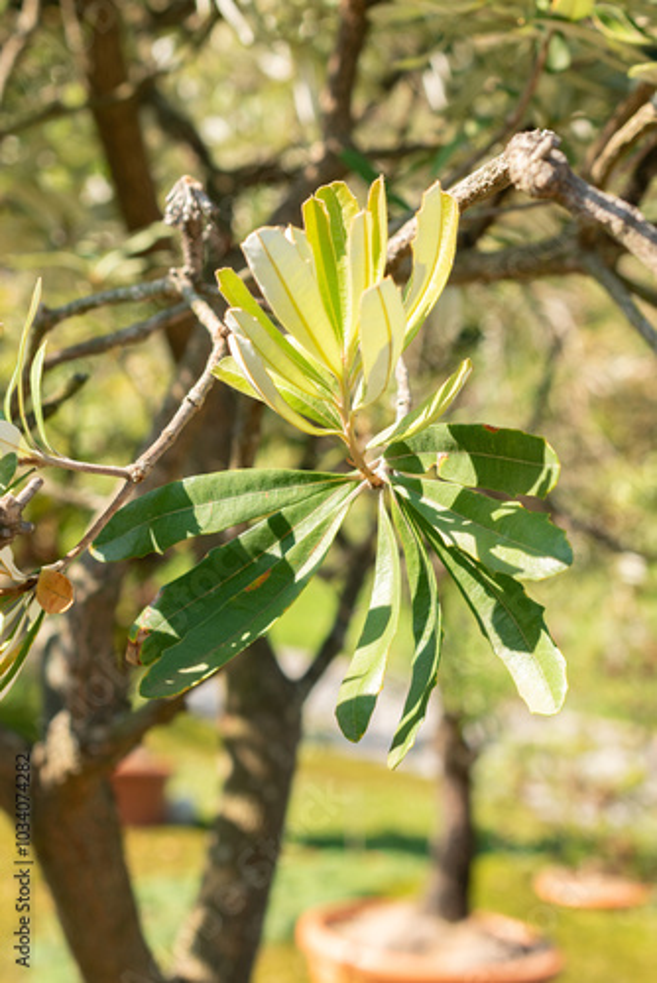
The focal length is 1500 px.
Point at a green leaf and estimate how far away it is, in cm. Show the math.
Location: (419, 634)
Edge pixels: (394, 498), (394, 767)
Apparent size = 767 - 498 = 269 px
Physical size: about 10.6 cm
Depth = focal length * physical size / apparent size = 1500 * 10.6 / 269 = 59.1 cm
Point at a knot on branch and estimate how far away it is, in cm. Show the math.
Location: (191, 221)
Edge pixels: (187, 175), (195, 278)
Apparent size = sqrt((195 - 187)^2 + (278 - 175)^2) = 103 px
Physical size: about 5.1 cm
Depth = focal length * physical size / apparent size = 1500 * 5.1 / 103 = 74.3 cm
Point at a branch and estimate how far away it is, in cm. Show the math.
Location: (152, 451)
Edge pixels: (63, 569), (225, 339)
Apparent size = sqrt((225 - 63)^2 + (569 - 339)^2) = 281 px
Physical size: about 10.9 cm
Depth = focal length * physical size / apparent size = 1500 * 10.9 / 281 = 58.2 cm
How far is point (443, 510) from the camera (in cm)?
59.7
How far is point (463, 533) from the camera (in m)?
0.587
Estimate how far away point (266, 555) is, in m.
0.599
